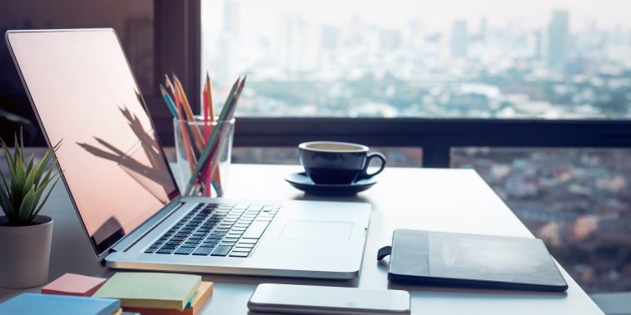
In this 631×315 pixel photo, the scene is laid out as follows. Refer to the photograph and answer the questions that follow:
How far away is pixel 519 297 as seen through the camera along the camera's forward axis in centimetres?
68

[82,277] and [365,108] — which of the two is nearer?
[82,277]

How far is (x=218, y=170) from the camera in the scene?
117 cm

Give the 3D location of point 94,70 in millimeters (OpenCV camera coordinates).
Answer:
(-306, -121, 978)

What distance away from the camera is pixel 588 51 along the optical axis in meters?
2.09

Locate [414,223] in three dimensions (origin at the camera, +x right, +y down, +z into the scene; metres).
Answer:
(0.14, 0.09, 1.00)

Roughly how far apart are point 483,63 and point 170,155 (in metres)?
0.95

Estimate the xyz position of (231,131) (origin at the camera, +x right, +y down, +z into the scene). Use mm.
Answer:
(-137, -42, 1161)

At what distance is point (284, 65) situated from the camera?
206 cm

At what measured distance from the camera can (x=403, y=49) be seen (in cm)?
206

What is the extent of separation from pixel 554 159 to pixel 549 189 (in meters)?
0.09

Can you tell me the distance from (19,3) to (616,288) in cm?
192

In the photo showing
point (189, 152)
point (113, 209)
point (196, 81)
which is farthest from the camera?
point (196, 81)

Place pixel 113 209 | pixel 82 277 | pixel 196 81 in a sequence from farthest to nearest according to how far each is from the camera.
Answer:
1. pixel 196 81
2. pixel 113 209
3. pixel 82 277

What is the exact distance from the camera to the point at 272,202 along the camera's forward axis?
106 centimetres

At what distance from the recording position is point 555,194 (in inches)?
83.6

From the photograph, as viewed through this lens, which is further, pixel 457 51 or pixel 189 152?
pixel 457 51

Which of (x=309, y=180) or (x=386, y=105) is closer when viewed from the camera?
(x=309, y=180)

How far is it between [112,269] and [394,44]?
146cm

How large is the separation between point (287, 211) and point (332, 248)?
22cm

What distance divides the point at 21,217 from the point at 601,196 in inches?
73.3

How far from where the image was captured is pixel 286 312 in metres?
0.61

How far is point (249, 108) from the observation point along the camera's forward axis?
2.05 metres
